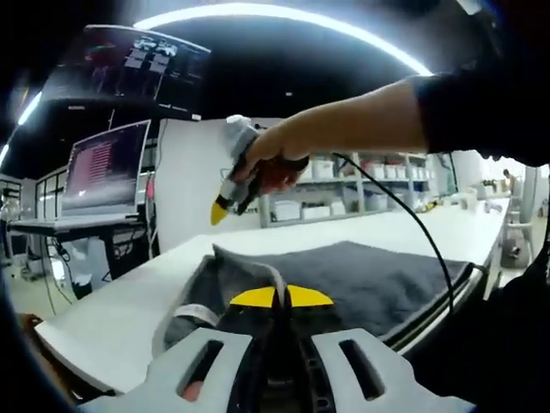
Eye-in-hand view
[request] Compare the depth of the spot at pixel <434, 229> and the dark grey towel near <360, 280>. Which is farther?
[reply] the spot at pixel <434, 229>
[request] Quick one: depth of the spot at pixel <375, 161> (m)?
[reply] roughly 3.54 meters
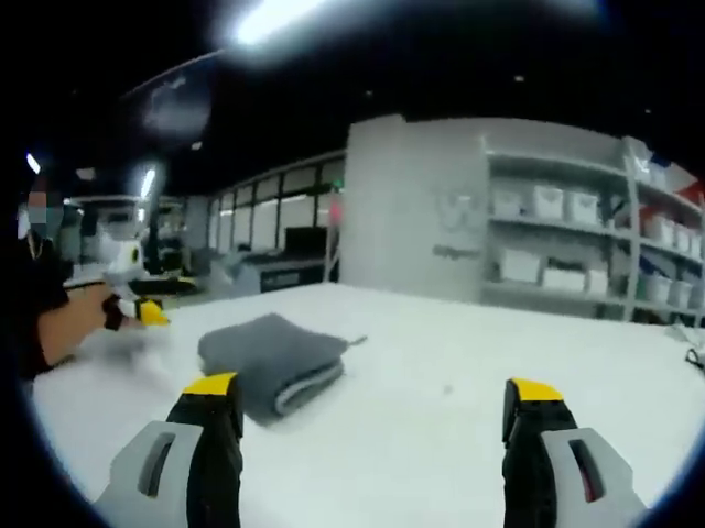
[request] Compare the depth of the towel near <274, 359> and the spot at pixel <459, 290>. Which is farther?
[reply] the spot at pixel <459, 290>
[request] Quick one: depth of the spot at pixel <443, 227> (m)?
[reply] roughly 2.44 meters
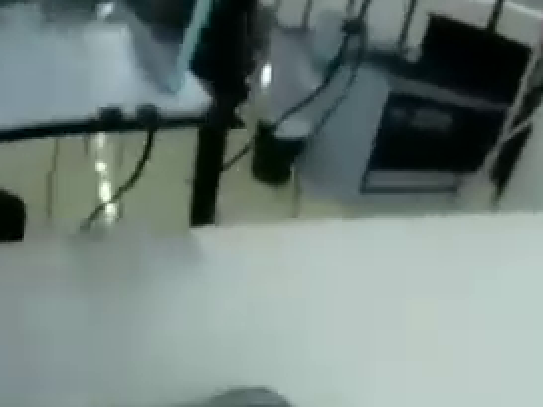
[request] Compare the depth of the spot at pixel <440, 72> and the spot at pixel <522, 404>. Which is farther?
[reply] the spot at pixel <440, 72>
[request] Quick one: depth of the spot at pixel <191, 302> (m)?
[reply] roughly 0.30 meters
